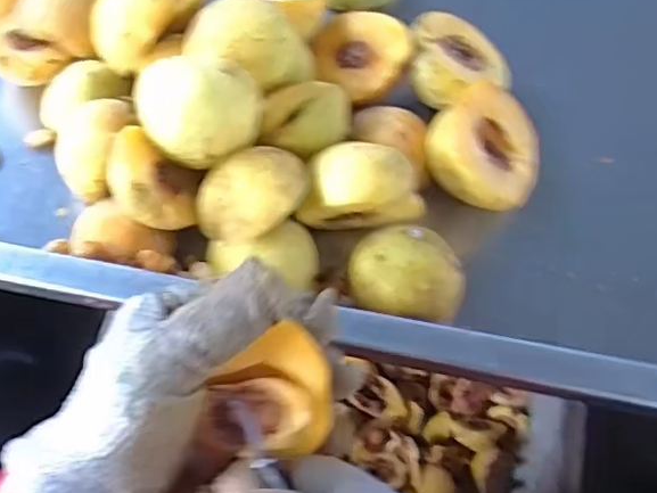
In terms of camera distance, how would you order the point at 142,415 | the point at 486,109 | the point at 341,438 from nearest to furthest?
the point at 142,415
the point at 486,109
the point at 341,438

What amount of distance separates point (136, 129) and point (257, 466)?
223 mm

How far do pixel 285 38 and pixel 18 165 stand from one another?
0.20 m

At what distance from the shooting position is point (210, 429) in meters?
0.26

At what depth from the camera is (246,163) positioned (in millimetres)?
376

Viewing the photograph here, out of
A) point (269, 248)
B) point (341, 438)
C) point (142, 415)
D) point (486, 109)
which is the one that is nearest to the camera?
point (142, 415)

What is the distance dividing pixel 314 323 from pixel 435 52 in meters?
0.25

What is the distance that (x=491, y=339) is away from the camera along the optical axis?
1.232 feet

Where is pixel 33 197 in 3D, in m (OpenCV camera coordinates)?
(-0.196, -0.033, 0.431)

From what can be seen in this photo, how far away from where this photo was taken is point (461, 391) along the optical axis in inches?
23.46

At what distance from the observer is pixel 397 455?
553mm

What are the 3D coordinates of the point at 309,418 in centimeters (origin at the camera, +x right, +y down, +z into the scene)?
(-0.8, 6.7, 26.1)

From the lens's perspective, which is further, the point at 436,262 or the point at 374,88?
the point at 374,88

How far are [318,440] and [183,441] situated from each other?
58mm

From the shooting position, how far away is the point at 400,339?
1.207ft

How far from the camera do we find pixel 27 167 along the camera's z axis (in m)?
0.44

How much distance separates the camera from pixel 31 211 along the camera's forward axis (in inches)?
16.75

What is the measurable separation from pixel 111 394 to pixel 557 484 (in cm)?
38.5

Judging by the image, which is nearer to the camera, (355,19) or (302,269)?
(302,269)

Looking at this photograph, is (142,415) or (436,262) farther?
(436,262)

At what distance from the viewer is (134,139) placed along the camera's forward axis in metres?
0.38

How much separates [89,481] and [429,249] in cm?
24.5

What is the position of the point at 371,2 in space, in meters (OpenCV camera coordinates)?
(0.029, -0.178, 0.531)
